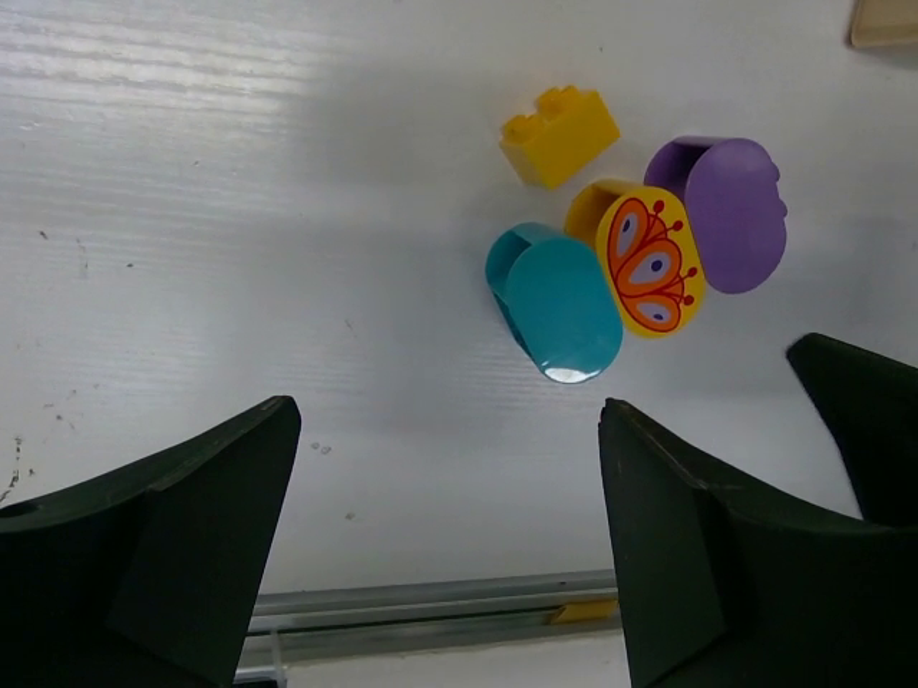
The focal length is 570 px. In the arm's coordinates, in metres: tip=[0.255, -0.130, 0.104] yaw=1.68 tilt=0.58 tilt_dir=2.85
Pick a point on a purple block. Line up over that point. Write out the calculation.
Purple block: pixel (725, 178)
Spot straight below the gripper: (390, 313)
Offset right in the image ≈ 0.124 m
Offset up in the image ≈ 0.055 m
Image right, in the arm's axes = (cos(yaw), sin(yaw)) = (cos(1.68), sin(1.68)) = (-0.109, 0.994)
Image up, in the arm's axes = (-sin(yaw), cos(yaw)) = (-0.994, -0.109)
Move = offset right × image right + offset up × image up = 0.124 × (-0.109, 0.994) + 0.055 × (-0.994, -0.109) = (-0.068, 0.117) m
New position = tip + move = (0.255, -0.130) + (-0.068, 0.117) = (0.187, -0.013) m
Length of the move = √((-0.068)² + 0.117²) = 0.135 m
Lined up to begin with (within 0.02 m)? 0.135 ≥ 0.02, so no
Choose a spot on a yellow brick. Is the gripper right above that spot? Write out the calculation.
Yellow brick: pixel (550, 144)
Spot straight below the gripper: (390, 313)
Offset right in the image ≈ 0.053 m
Offset up in the image ≈ 0.067 m
Image right, in the arm's axes = (cos(yaw), sin(yaw)) = (cos(1.68), sin(1.68)) = (-0.109, 0.994)
Image up, in the arm's axes = (-sin(yaw), cos(yaw)) = (-0.994, -0.109)
Move = offset right × image right + offset up × image up = 0.053 × (-0.109, 0.994) + 0.067 × (-0.994, -0.109) = (-0.072, 0.045) m
New position = tip + move = (0.255, -0.130) + (-0.072, 0.045) = (0.183, -0.085) m
Length of the move = √((-0.072)² + 0.045²) = 0.085 m
Lined up (within 0.02 m)? 0.085 ≥ 0.02, so no
